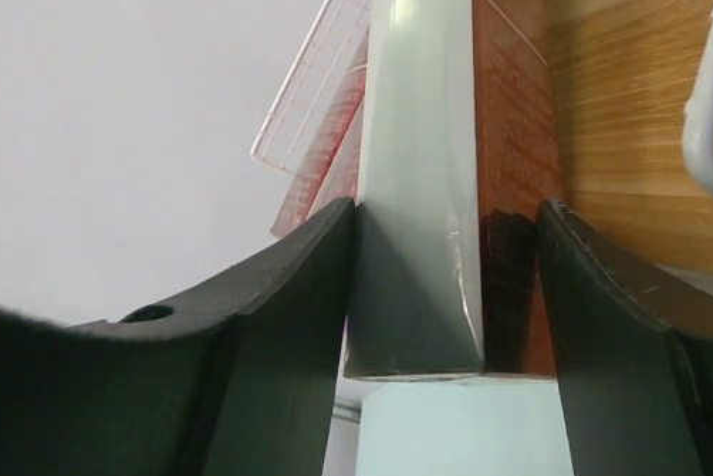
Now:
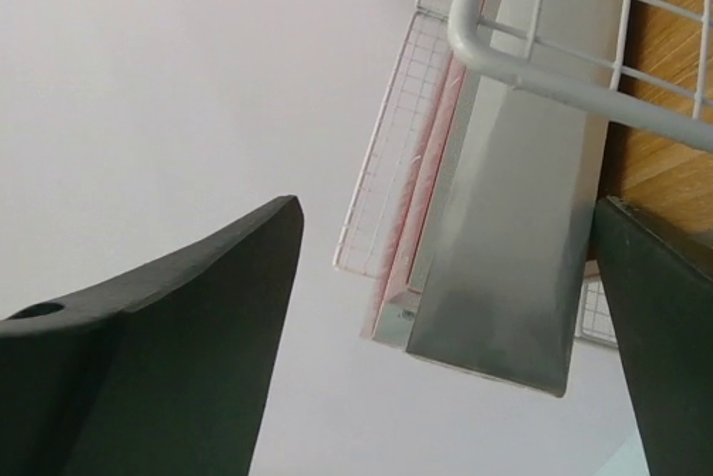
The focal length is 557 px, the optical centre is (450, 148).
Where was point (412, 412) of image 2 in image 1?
hidden
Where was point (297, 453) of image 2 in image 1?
hidden
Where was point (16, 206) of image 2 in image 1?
out of view
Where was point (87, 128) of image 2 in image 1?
out of view
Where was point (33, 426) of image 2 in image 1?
on the gripper
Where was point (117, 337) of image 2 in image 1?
on the gripper
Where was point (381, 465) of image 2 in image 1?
hidden
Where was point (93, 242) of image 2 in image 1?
out of view
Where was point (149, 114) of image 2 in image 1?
out of view
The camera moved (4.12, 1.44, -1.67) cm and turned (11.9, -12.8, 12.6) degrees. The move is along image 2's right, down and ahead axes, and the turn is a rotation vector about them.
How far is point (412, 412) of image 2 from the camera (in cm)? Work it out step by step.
Match in image 1: hidden, so can't triangulate
Estimated depth ≈ 75.5 cm
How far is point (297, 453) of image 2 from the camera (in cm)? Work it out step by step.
Match in image 1: hidden, so can't triangulate
Estimated depth ≈ 81.9 cm
